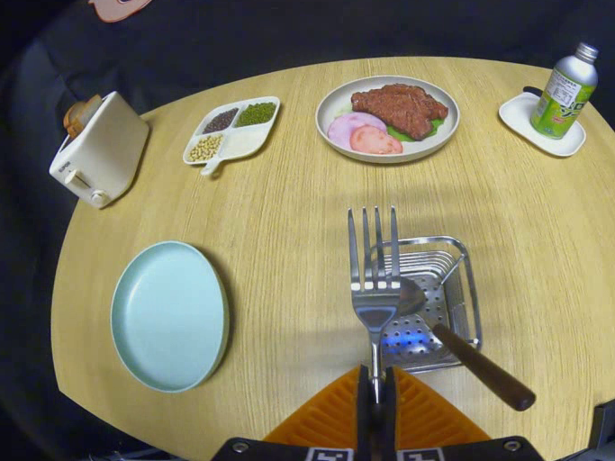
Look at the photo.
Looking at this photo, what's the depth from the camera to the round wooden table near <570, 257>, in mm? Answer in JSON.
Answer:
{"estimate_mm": 231}
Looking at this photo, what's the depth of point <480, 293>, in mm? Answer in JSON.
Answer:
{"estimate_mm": 251}
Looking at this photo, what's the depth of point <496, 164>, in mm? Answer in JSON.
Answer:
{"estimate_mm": 315}
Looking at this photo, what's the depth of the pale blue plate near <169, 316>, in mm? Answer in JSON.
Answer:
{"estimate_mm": 341}
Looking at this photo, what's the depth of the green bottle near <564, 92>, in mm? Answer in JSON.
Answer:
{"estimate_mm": 231}
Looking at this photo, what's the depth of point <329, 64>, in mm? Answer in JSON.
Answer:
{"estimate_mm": 546}
